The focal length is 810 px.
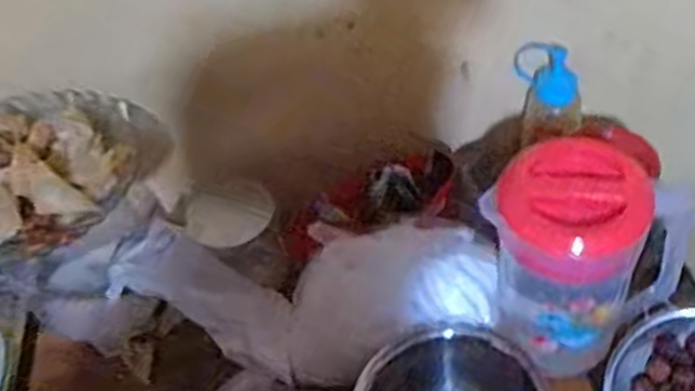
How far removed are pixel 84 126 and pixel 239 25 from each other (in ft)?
0.534

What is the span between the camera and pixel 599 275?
2.137 ft

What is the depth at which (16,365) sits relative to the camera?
2.805 feet

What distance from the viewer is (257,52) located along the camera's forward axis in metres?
0.803

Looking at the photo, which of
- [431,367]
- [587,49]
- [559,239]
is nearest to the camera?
[559,239]

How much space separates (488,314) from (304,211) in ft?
0.763

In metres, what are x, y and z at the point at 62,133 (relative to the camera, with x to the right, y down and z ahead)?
(-0.242, -0.052, 0.769)

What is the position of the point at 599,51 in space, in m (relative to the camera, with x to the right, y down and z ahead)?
(0.267, -0.152, 0.834)

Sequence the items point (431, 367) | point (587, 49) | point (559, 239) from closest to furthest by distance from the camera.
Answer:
point (559, 239)
point (431, 367)
point (587, 49)

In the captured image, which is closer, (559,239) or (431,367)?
(559,239)

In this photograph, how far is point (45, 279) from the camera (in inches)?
36.54

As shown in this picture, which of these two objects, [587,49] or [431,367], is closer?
[431,367]

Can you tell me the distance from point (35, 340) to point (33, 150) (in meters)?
0.229

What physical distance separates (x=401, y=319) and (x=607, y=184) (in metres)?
0.225

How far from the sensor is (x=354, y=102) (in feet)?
2.860

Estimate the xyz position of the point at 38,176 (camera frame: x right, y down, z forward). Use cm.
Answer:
(-24.6, -1.4, 72.3)

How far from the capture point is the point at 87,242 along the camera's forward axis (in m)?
0.925

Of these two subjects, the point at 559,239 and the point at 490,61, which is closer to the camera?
the point at 559,239

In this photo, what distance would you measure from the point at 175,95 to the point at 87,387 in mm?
305

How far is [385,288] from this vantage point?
752mm

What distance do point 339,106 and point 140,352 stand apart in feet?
1.067

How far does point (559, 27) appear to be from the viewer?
82.1cm

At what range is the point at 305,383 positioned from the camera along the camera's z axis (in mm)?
769
